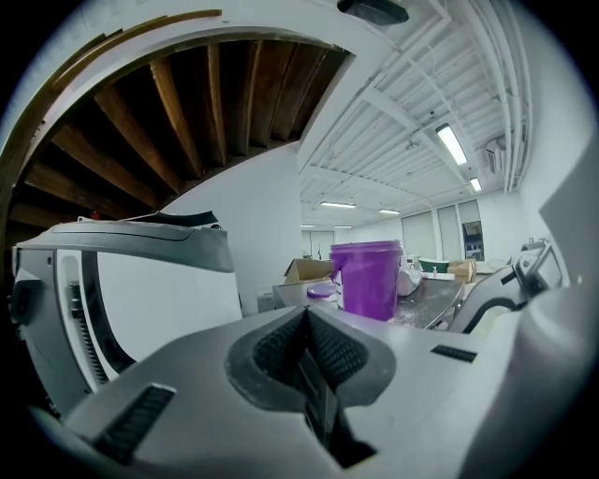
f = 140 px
> Can you tell how far the surface at <360, 218> is from the camera (m)?
5.00
> Depth estimate for the surface at <306, 223>, please. I need it in m.
4.89
> Which object has the greater depth, the surface at <289, 214> or the surface at <192, 311>?
surface at <289, 214>
> How far is the surface at <374, 201> from where the picture was taken (m)?
4.21
> I want to know how far the surface at <412, 198> is from the camera. I need it in m.
3.76
> the depth at the surface at <421, 147> (m)?
1.73
> How far is it from the surface at <289, 214> over to the surface at <360, 218> (m)?
4.00
